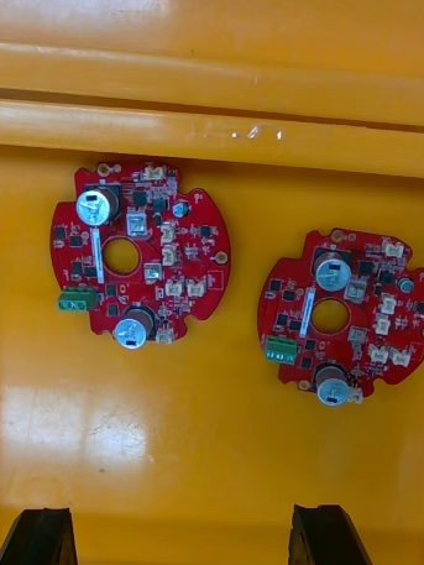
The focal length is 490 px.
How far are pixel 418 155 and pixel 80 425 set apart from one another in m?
0.226

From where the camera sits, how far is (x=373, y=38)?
8.69 inches

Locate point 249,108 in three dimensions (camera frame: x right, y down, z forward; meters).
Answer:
(0.013, -0.059, 0.167)

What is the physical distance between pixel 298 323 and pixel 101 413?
12.5 cm

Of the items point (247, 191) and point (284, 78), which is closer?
point (284, 78)

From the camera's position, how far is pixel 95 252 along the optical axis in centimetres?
24.1

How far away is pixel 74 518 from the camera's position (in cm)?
30.5

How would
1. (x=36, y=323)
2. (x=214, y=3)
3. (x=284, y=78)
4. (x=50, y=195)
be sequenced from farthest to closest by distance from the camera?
1. (x=36, y=323)
2. (x=50, y=195)
3. (x=214, y=3)
4. (x=284, y=78)

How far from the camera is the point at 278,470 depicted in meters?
0.297

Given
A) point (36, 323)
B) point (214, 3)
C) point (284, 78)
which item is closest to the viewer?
point (284, 78)

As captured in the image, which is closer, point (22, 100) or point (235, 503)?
point (22, 100)

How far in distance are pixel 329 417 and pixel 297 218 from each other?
0.120 metres

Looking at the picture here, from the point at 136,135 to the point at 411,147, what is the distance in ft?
0.314

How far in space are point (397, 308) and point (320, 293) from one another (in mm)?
38

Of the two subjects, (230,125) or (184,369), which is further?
(184,369)

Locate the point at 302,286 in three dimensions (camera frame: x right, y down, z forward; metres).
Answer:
(0.046, 0.002, 0.252)

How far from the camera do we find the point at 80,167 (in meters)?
0.233

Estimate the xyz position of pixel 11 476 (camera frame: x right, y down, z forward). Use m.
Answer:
(-0.125, 0.121, 0.293)

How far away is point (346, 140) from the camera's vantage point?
6.77 inches

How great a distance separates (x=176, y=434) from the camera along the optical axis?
0.938 feet

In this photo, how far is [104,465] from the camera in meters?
0.292

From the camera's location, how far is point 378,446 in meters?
0.294

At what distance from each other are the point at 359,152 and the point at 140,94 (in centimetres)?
7.8
